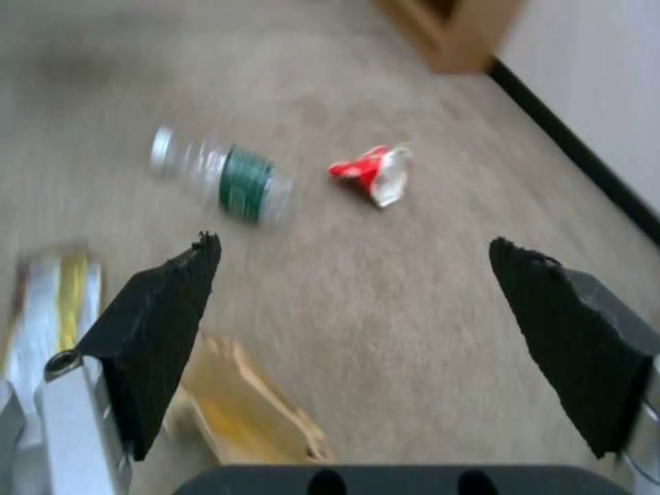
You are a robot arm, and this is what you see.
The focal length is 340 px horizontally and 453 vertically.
How far away from the viewer does the spot at pixel (188, 471) sit, in centimeters? Roughly is fine.
=> 28cm
Say which is nearer to the lens: the spot at pixel (95, 231) or the spot at pixel (632, 162).
=> the spot at pixel (95, 231)
Along the viewing direction, how far away is the spot at pixel (309, 311), in centimeters? Roughly is fine.
=> 41cm
What's the depth to the spot at pixel (436, 343), in centimeters? Roughly is fine.
=> 46cm
Distance, the spot at pixel (88, 207) to the spot at pixel (632, 162), in centimeters? Roughly is fine.
=> 124cm
How long would a straight line from the spot at pixel (436, 343) to the spot at pixel (188, 471) be, in centimeters? Roughly is fine.
=> 33cm
Estimate depth: the spot at pixel (88, 207). Give it in centimeters. Roughly is fine.
=> 38cm
Where along the depth axis is the spot at pixel (419, 417), counting from the camera, in centimeters? Roughly is fine.
=> 39cm
